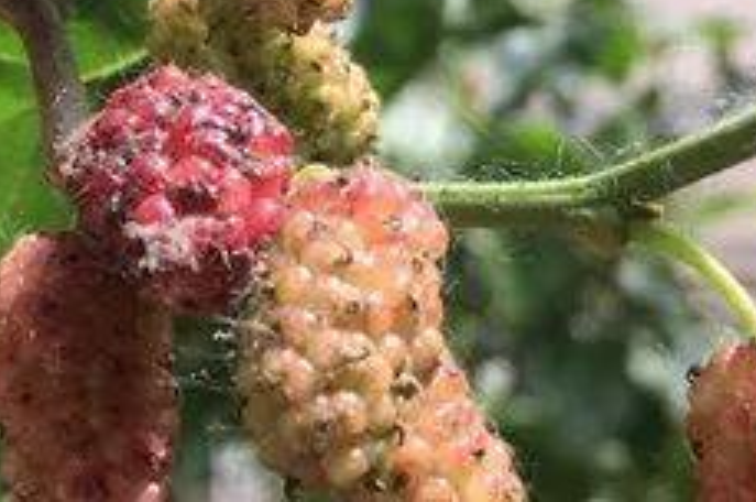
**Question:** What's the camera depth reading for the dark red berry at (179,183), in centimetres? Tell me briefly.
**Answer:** Estimated at 27.7 centimeters.

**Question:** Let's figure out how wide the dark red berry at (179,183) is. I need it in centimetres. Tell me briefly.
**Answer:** 1.5 centimeters, roughly.

